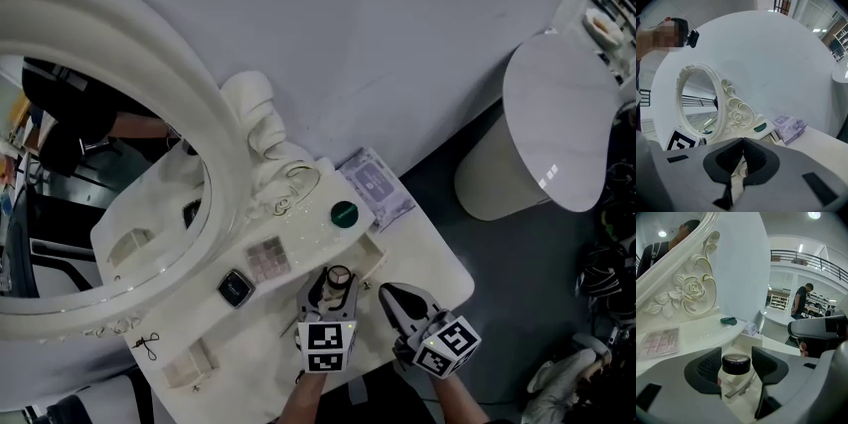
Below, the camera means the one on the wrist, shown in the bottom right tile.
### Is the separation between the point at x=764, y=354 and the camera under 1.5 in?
nope

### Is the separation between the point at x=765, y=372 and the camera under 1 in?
nope

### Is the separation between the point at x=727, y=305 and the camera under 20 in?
yep

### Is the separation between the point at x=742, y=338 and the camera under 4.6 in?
nope

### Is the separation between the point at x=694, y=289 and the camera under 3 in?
nope

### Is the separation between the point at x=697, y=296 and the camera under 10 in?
yep

